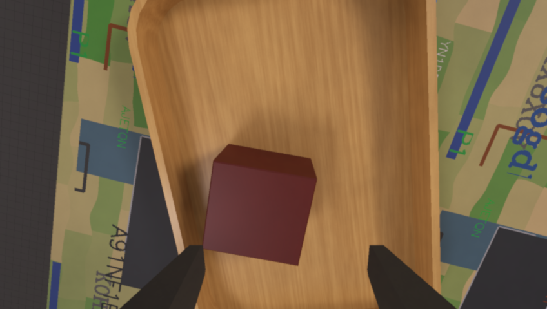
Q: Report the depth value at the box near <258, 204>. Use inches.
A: 7.6 inches
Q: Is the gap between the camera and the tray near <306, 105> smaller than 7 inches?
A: nope
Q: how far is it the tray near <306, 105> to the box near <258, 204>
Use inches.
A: 3.4 inches
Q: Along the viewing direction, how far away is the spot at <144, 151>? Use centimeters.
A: 24.7 centimeters
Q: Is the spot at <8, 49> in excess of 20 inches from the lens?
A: yep
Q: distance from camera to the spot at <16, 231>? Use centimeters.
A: 96.1 centimeters
